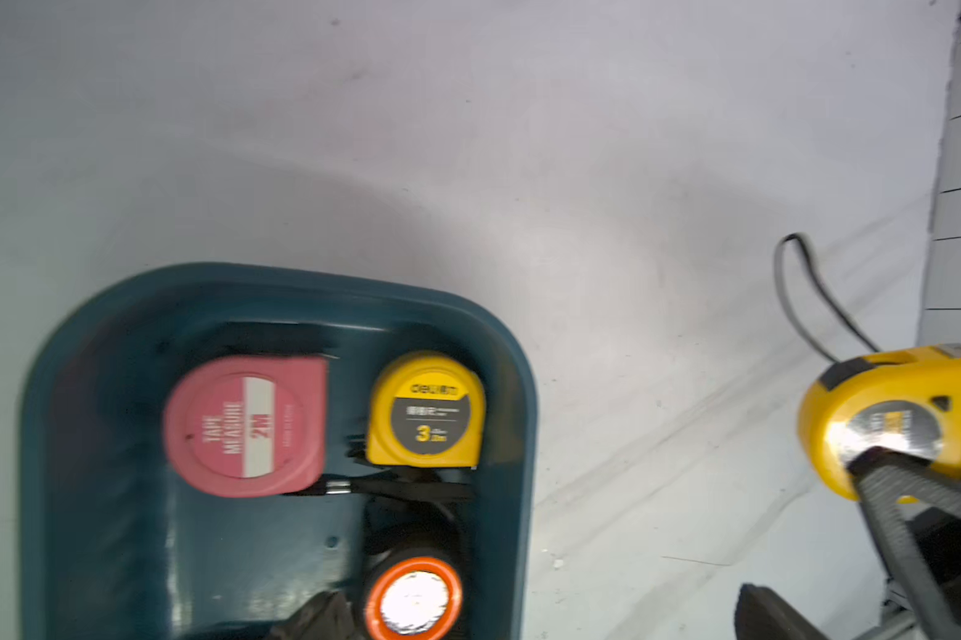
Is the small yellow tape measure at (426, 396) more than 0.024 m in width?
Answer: yes
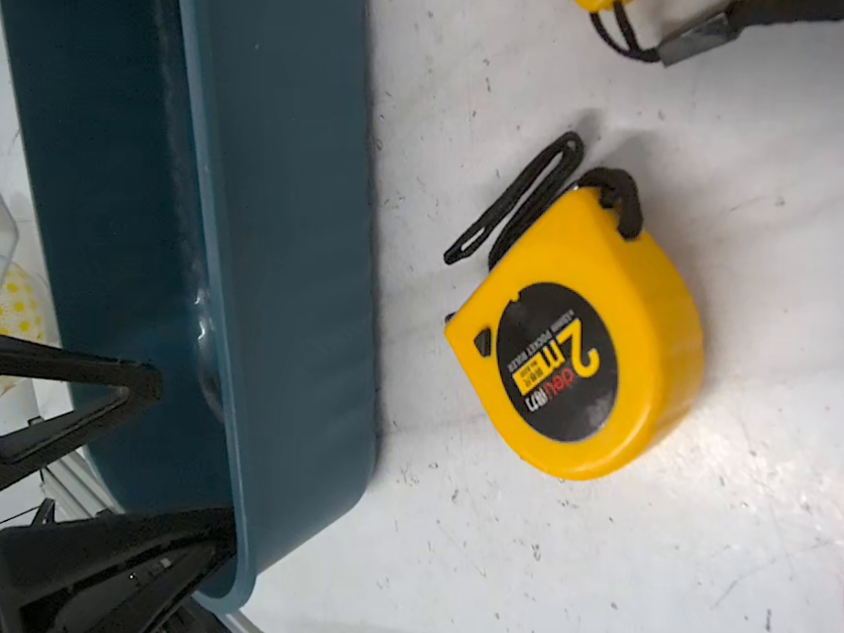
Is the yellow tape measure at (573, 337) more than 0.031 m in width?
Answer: yes
